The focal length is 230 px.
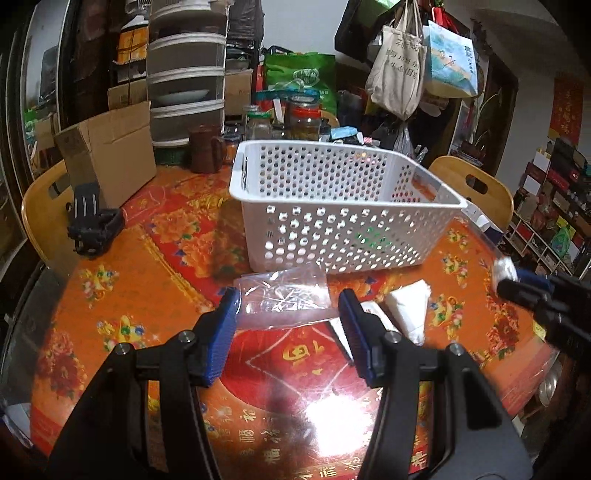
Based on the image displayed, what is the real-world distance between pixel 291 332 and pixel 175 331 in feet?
0.424

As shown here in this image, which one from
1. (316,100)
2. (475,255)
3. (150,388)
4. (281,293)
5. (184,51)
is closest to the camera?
(281,293)

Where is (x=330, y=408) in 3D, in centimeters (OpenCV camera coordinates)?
(3.8, 16.1, 16.4)

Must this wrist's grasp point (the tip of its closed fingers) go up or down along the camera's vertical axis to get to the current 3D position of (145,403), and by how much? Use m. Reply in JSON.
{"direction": "down", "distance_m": 0.024}

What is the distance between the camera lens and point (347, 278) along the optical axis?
0.298 meters

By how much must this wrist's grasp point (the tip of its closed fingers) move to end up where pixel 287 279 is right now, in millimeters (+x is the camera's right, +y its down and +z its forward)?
(-1, -8, 5)

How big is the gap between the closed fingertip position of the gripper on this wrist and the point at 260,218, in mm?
100

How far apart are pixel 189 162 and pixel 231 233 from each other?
366mm

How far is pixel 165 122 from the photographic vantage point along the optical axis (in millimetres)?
510

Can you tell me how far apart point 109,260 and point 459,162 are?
109.3cm

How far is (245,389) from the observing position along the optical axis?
175 millimetres

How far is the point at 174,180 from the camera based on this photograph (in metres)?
0.507

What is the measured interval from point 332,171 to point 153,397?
1.429ft

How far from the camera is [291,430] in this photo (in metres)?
0.145

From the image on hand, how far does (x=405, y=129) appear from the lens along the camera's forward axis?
871mm

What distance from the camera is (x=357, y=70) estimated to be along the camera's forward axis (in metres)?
1.148

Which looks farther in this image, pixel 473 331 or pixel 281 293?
pixel 473 331

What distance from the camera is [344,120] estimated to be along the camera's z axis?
116.5 centimetres

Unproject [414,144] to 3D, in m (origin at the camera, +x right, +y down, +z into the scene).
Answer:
(0.602, -0.435, 0.915)

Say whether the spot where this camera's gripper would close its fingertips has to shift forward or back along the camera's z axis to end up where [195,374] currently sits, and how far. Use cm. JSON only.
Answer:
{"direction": "back", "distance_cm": 7.2}

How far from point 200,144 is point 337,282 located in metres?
0.450

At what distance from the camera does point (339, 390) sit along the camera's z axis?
0.179 m

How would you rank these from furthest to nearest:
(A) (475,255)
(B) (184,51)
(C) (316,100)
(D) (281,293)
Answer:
(C) (316,100)
(B) (184,51)
(A) (475,255)
(D) (281,293)

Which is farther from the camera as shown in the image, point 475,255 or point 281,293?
point 475,255

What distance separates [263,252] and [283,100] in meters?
1.025

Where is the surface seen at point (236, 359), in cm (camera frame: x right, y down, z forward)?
(-5.2, 12.4, 20.0)

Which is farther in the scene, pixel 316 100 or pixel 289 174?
pixel 316 100
